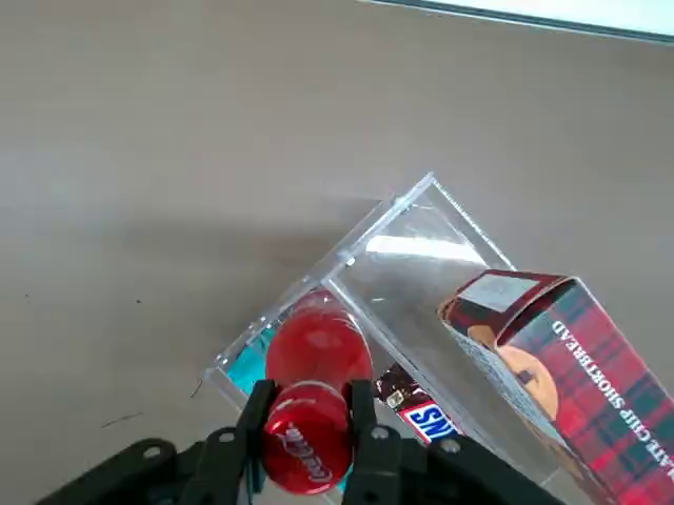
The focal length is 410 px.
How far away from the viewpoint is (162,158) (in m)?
0.372

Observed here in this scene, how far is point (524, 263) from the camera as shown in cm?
39.0

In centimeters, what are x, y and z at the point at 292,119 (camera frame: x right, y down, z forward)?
(-4.2, -12.4, 37.5)

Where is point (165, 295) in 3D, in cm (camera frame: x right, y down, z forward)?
(-16.0, 3.8, 37.8)

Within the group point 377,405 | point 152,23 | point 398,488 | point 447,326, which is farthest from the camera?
point 152,23

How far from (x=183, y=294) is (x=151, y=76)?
0.661 feet

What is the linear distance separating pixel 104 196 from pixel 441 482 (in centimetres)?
38.0

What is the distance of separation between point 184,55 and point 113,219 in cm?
16.4

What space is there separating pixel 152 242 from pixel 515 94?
36.6cm

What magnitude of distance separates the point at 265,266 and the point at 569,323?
0.278 metres

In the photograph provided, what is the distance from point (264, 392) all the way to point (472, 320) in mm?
96

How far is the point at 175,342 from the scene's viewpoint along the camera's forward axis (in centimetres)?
38.1

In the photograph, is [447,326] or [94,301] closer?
[447,326]

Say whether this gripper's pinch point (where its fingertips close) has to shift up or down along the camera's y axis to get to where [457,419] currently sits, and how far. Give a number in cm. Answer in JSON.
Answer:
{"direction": "down", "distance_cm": 6.3}

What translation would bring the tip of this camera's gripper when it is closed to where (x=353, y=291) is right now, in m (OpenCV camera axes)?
(0.018, -0.032, 0.090)

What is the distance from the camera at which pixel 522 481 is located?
0.290 ft

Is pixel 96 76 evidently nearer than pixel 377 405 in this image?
No

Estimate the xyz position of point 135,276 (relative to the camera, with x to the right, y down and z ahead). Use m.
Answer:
(-0.188, 0.020, 0.377)

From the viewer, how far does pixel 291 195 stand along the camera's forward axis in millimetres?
378

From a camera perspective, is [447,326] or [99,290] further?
[99,290]

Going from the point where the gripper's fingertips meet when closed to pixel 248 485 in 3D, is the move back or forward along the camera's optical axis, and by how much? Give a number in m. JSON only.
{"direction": "back", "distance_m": 0.047}

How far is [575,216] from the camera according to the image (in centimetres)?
38.8

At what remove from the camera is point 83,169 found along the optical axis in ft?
1.215

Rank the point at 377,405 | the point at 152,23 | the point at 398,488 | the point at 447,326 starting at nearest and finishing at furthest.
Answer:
the point at 398,488 → the point at 447,326 → the point at 377,405 → the point at 152,23

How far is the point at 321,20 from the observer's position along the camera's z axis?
1.220 feet

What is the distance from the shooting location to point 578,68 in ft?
1.254

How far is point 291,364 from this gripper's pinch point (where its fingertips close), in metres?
0.018
